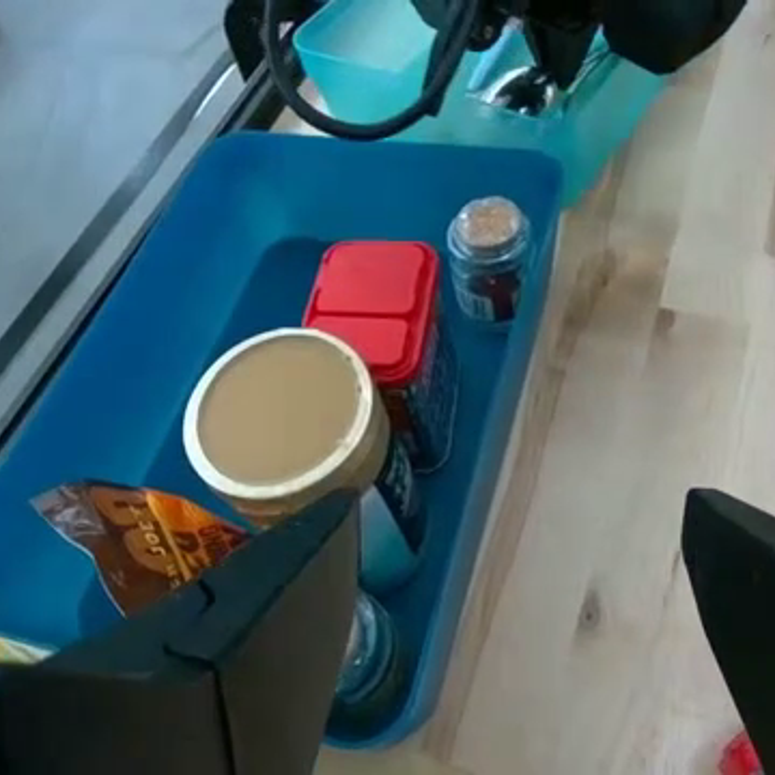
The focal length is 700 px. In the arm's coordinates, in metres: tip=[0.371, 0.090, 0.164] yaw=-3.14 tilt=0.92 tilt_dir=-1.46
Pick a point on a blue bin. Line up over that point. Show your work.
Blue bin: pixel (175, 326)
Spot straight below the gripper: (561, 700)
Error right in the image ≈ -0.178 m
Error up in the image ≈ 0.172 m
Image right, in the arm's axes = (cos(yaw), sin(yaw)) = (cos(-3.14), sin(-3.14)) = (-1.000, -0.002)
Image up, in the arm's axes = (-sin(yaw), cos(yaw)) = (0.002, -1.000)
Move = error right × image right + error up × image up = -0.178 × (-1.000, -0.002) + 0.172 × (0.002, -1.000) = (0.178, -0.172) m
Goal = tip + move = (0.371, 0.090) + (0.178, -0.172) = (0.549, -0.082) m
Distance to move = √(0.178² + (-0.172)²) = 0.248 m
Lined up before moving (within 0.02 m)? 0.248 ≥ 0.02, so no
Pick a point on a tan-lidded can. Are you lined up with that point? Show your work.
Tan-lidded can: pixel (278, 410)
Spot straight below the gripper: (561, 700)
Error right in the image ≈ -0.077 m
Error up in the image ≈ 0.068 m
Image right, in the arm's axes = (cos(yaw), sin(yaw)) = (cos(-3.14), sin(-3.14)) = (-1.000, -0.002)
Image up, in the arm's axes = (-sin(yaw), cos(yaw)) = (0.002, -1.000)
Move = error right × image right + error up × image up = -0.077 × (-1.000, -0.002) + 0.068 × (0.002, -1.000) = (0.077, -0.068) m
Goal = tip + move = (0.371, 0.090) + (0.077, -0.068) = (0.448, 0.022) m
Distance to move = √(0.077² + (-0.068)²) = 0.103 m
Lined up (within 0.02 m)? 0.103 ≥ 0.02, so no
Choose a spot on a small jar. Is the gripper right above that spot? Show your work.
Small jar: pixel (489, 233)
Spot straight below the gripper: (561, 700)
Error right in the image ≈ -0.016 m
Error up in the image ≈ 0.180 m
Image right, in the arm's axes = (cos(yaw), sin(yaw)) = (cos(-3.14), sin(-3.14)) = (-1.000, -0.002)
Image up, in the arm's axes = (-sin(yaw), cos(yaw)) = (0.002, -1.000)
Move = error right × image right + error up × image up = -0.016 × (-1.000, -0.002) + 0.180 × (0.002, -1.000) = (0.016, -0.180) m
Goal = tip + move = (0.371, 0.090) + (0.016, -0.180) = (0.387, -0.090) m
Distance to move = √(0.016² + (-0.180)²) = 0.181 m
Lined up (within 0.02 m)? 0.181 ≥ 0.02, so no
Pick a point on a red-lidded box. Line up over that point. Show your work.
Red-lidded box: pixel (371, 302)
Spot straight below the gripper: (561, 700)
Error right in the image ≈ -0.059 m
Error up in the image ≈ 0.127 m
Image right, in the arm's axes = (cos(yaw), sin(yaw)) = (cos(-3.14), sin(-3.14)) = (-1.000, -0.002)
Image up, in the arm's axes = (-sin(yaw), cos(yaw)) = (0.002, -1.000)
Move = error right × image right + error up × image up = -0.059 × (-1.000, -0.002) + 0.127 × (0.002, -1.000) = (0.059, -0.127) m
Goal = tip + move = (0.371, 0.090) + (0.059, -0.127) = (0.430, -0.037) m
Distance to move = √(0.059² + (-0.127)²) = 0.140 m
Lined up before moving (within 0.02 m)? 0.140 ≥ 0.02, so no
